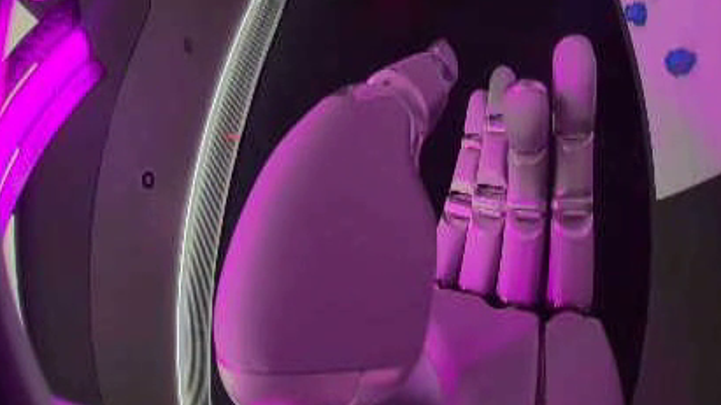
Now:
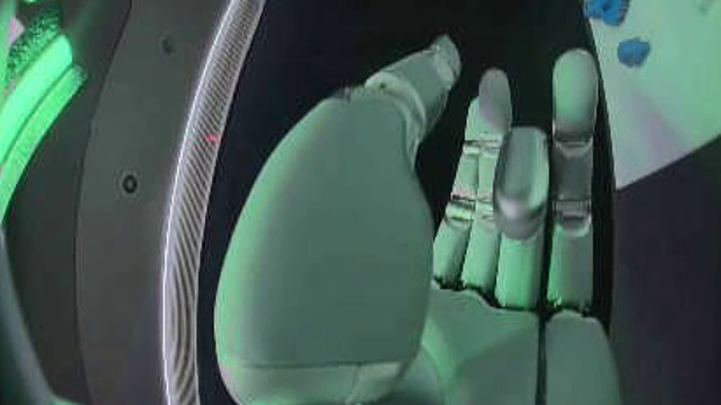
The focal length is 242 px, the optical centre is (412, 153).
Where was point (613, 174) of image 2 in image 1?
[652, 184]
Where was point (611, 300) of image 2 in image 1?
[646, 311]
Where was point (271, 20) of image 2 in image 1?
[290, 21]
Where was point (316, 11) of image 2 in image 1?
[337, 12]
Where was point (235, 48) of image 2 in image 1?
[255, 48]
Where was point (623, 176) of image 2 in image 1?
[664, 186]
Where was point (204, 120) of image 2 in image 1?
[223, 118]
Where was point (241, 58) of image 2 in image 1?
[260, 59]
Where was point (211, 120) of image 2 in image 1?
[230, 119]
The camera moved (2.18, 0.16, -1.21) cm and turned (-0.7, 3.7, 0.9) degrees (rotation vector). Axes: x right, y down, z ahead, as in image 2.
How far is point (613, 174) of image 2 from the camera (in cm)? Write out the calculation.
Match in image 1: (652, 184)
Lens distortion: too large to triangulate
Depth ≈ 18.0 cm
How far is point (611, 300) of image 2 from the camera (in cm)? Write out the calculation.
Match in image 1: (646, 311)
Lens distortion: too large to triangulate
Depth ≈ 17.1 cm
